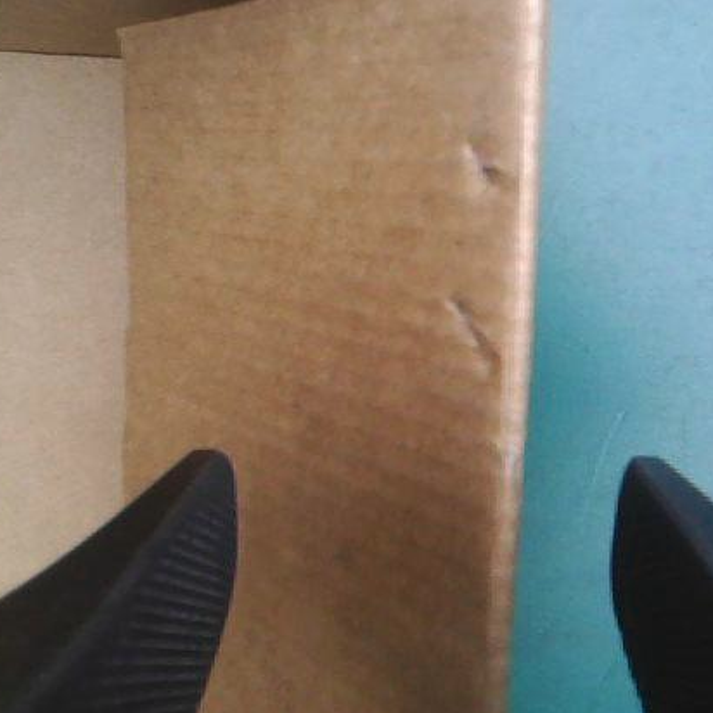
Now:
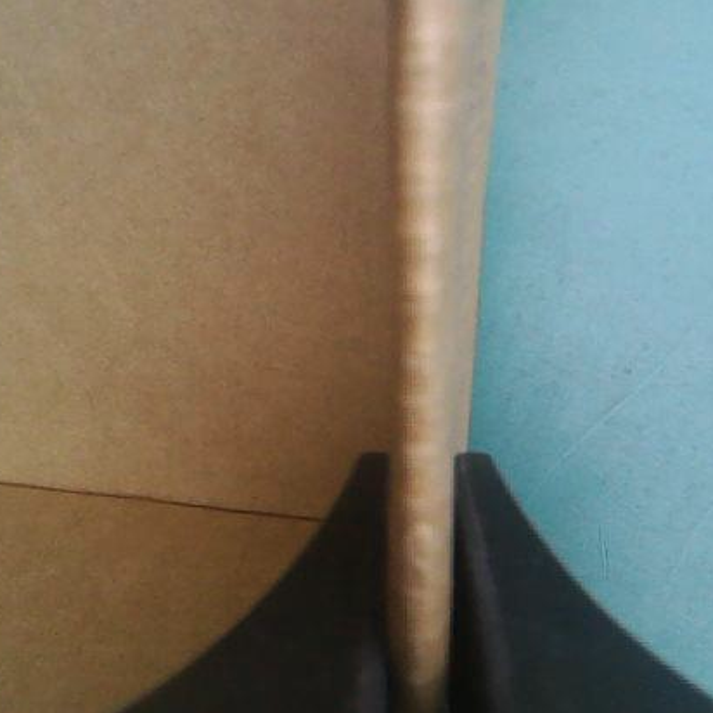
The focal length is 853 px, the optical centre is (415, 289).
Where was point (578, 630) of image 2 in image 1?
on the gripper
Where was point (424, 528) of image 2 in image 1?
moved
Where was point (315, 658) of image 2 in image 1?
on the gripper
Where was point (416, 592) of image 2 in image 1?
moved
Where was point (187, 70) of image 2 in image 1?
out of view
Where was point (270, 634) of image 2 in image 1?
on the gripper
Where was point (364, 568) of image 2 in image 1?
on the gripper
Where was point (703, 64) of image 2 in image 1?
out of view
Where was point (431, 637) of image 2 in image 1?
moved
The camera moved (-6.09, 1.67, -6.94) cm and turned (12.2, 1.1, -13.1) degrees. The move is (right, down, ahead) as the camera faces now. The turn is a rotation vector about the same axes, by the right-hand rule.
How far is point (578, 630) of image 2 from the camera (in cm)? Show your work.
Match in image 1: it moves with the camera, so can't triangulate
Depth by eye ≈ 7.7 cm
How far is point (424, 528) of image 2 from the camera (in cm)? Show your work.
Match in image 1: it moved, so can't triangulate
Depth by eye ≈ 8.6 cm
